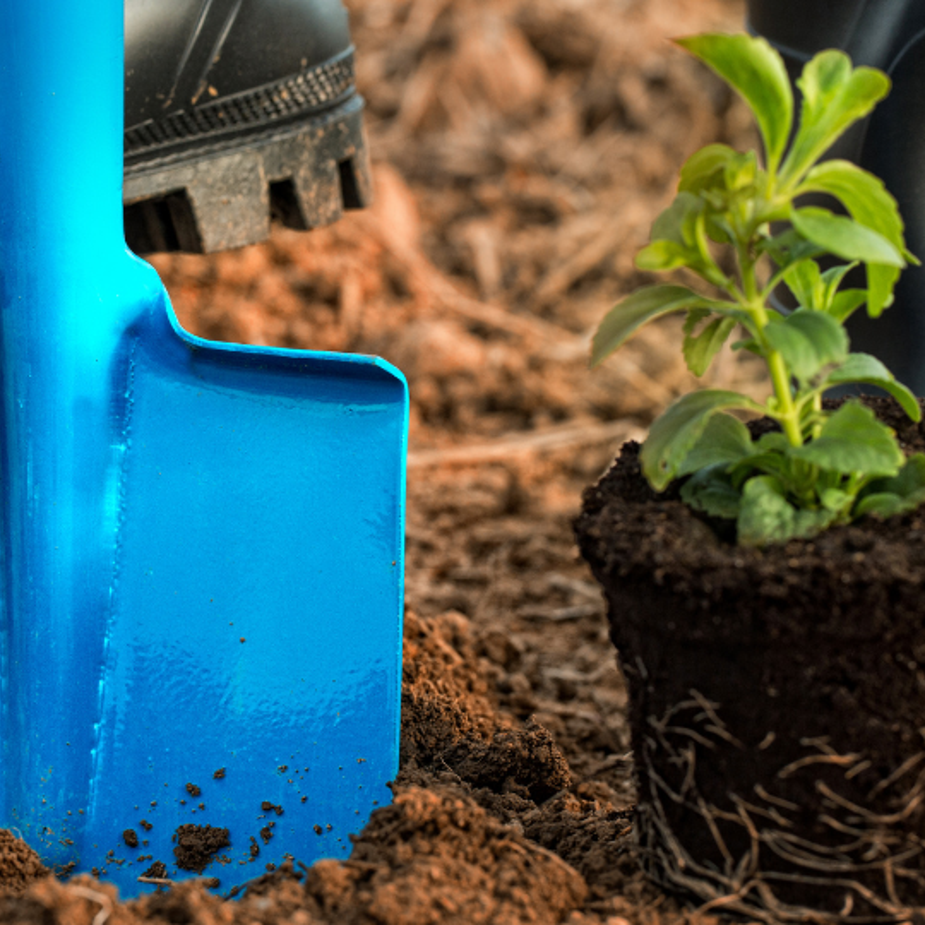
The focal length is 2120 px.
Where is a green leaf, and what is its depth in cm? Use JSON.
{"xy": [865, 214], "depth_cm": 53.1}
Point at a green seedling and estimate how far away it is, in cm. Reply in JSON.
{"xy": [788, 333], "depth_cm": 52.5}
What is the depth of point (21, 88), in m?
0.645
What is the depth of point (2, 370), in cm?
67.1
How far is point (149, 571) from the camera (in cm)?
67.4
